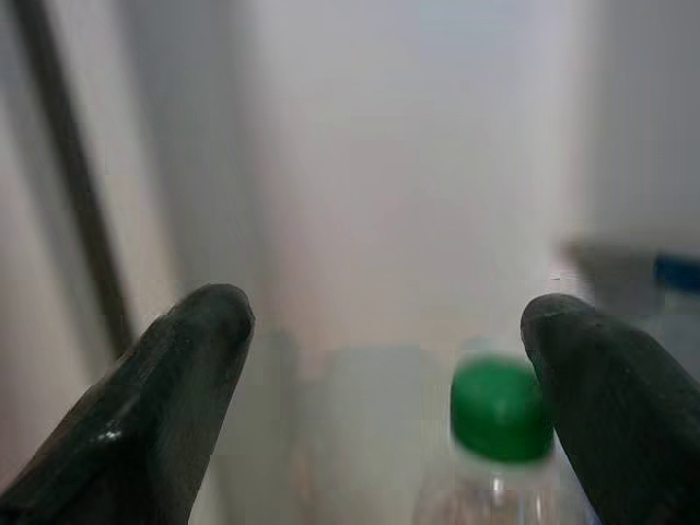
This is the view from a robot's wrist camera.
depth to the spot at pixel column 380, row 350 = 19.8 cm
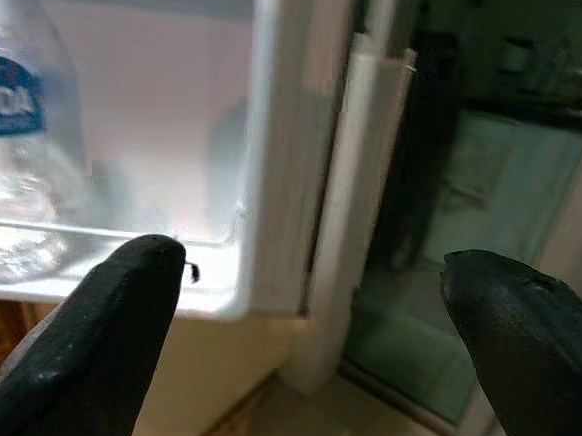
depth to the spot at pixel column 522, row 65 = 84.6 cm
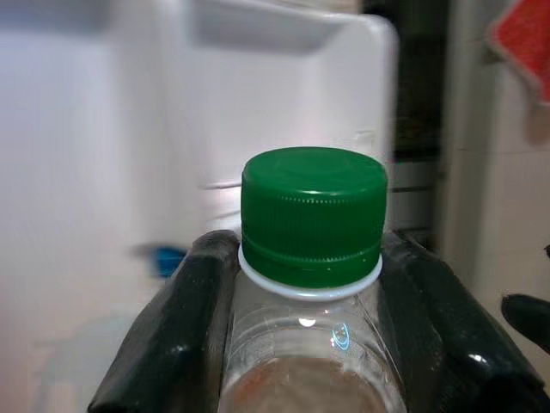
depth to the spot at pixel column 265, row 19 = 22.5 cm
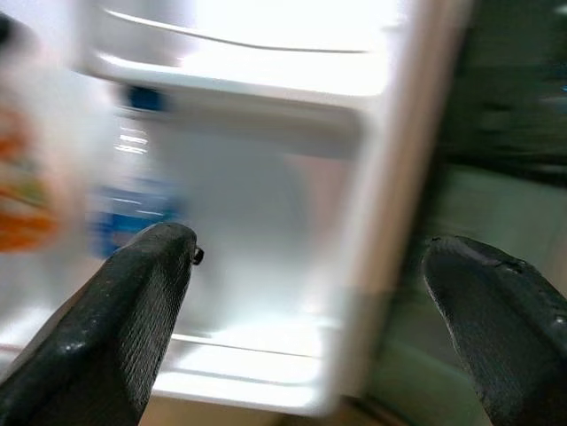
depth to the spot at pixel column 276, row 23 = 25.0 cm
